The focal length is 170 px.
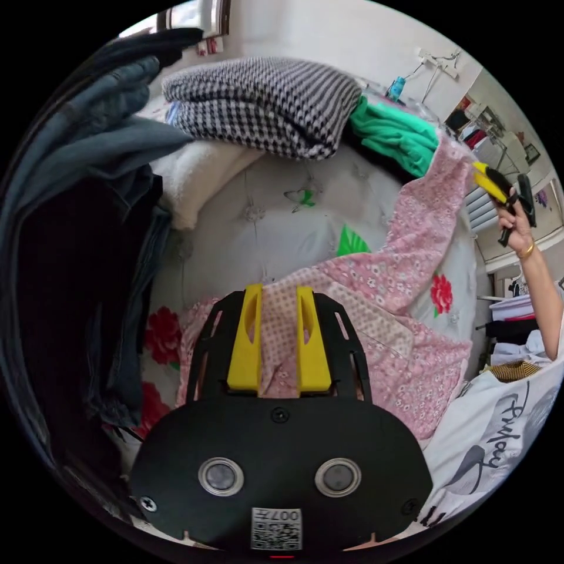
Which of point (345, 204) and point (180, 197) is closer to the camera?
point (180, 197)

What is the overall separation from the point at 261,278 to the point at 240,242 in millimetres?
72

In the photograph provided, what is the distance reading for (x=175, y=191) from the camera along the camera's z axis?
0.19 meters

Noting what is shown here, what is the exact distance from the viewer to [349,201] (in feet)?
0.96

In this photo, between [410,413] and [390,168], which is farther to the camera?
[390,168]

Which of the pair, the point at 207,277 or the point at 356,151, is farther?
the point at 356,151

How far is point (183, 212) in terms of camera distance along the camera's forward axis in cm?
20.6

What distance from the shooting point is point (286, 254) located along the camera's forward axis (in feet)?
0.87

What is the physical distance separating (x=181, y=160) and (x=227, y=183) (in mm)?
110

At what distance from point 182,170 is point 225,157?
0.231ft

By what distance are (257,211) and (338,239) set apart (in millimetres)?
152

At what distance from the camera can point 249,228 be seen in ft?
0.88

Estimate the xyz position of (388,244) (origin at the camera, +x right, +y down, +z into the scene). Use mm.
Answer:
(199, -83, 277)

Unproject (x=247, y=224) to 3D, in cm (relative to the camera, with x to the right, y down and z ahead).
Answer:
(-6.4, -10.9, 27.0)

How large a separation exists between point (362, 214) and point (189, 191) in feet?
1.02

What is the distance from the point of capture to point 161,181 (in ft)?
0.59

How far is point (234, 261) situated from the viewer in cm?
25.7

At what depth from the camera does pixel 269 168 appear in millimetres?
296

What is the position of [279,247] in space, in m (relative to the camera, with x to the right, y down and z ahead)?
(-0.009, -0.066, 0.266)

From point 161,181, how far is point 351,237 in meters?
0.33

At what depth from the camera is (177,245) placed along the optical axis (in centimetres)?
25.5
